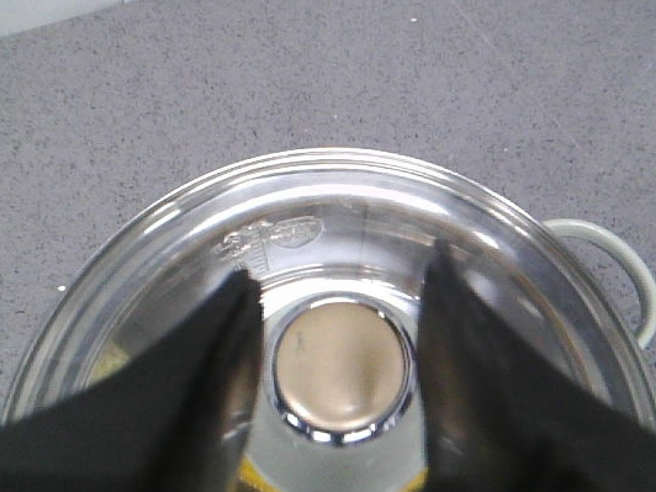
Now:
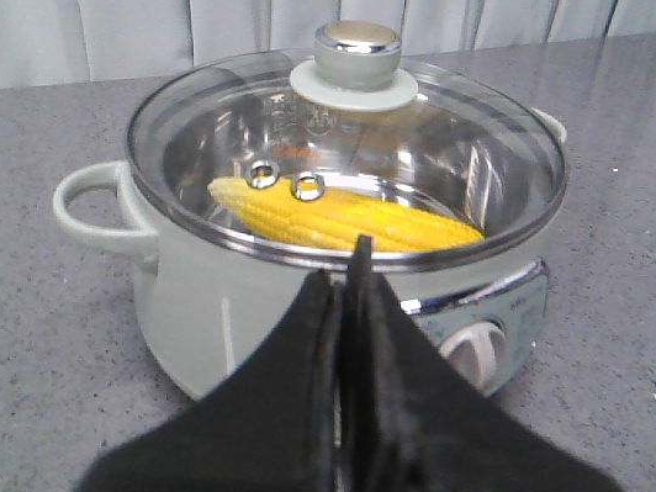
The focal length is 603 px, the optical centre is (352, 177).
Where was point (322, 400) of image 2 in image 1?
on the gripper
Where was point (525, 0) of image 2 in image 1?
out of view
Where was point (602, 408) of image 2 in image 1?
out of view
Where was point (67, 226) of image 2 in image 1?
out of view
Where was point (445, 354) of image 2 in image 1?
out of view
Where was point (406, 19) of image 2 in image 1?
out of view
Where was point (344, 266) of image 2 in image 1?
out of view
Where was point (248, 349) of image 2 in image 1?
out of view
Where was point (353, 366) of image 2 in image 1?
on the gripper
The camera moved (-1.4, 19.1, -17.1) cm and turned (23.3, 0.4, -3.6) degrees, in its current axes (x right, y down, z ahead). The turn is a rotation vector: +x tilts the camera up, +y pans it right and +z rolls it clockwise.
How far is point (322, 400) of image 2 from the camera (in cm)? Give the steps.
Match in image 1: it moves with the camera, so can't triangulate
Depth by eye ≈ 7.9 cm
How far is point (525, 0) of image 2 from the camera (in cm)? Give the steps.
Match in image 1: out of view, so can't triangulate
Depth by eye ≈ 89.0 cm
